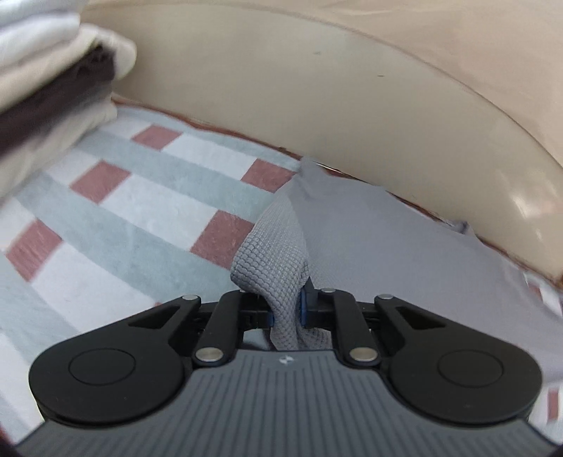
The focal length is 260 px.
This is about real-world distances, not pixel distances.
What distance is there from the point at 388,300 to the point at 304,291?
3.9 centimetres

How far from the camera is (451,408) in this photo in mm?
39

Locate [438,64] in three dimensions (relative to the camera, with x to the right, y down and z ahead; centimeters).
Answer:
(21.7, -23.5, 26.9)

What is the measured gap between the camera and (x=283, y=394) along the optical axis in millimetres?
49

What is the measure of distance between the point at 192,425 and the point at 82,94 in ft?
1.44

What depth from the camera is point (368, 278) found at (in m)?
0.28

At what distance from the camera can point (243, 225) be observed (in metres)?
0.30

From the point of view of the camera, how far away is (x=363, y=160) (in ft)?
1.35

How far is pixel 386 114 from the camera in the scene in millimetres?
350

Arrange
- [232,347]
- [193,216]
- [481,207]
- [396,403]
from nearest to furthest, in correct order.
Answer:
[396,403]
[232,347]
[193,216]
[481,207]

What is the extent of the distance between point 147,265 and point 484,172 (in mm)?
501

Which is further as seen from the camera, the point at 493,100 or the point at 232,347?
the point at 493,100

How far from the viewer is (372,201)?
0.38m

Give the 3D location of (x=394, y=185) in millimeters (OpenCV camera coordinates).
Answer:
(188, -77, 419)

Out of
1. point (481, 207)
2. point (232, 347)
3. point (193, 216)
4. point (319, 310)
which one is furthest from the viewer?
point (481, 207)

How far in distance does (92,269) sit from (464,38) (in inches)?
21.41

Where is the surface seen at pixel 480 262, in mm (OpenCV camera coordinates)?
(341, 56, 365)

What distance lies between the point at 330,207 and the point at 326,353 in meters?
0.29

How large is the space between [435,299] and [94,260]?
399mm

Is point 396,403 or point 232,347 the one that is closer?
point 396,403

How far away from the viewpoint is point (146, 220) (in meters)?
0.27

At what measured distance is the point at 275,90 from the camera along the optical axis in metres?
0.38

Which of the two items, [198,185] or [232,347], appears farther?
[198,185]
